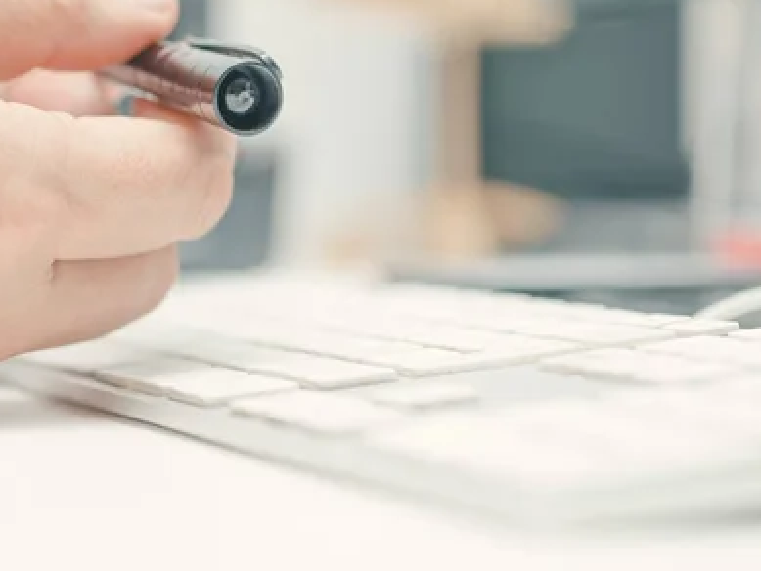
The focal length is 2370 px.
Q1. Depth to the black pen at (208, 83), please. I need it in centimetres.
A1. 47.3 cm

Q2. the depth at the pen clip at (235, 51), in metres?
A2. 0.481 m

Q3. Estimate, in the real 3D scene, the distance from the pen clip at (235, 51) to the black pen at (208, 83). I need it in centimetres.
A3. 1.2 cm

